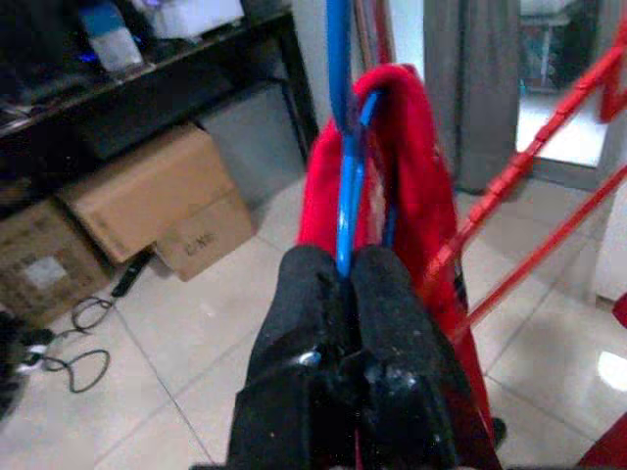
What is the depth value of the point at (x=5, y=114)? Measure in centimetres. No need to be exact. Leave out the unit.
96
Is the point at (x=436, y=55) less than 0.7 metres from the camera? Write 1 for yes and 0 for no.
0
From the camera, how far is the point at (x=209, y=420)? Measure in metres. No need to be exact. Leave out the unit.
0.93
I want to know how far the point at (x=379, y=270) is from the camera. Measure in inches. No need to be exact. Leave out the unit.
3
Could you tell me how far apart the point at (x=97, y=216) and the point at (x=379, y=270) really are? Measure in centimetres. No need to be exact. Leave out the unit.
124
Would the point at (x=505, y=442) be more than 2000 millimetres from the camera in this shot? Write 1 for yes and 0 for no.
0
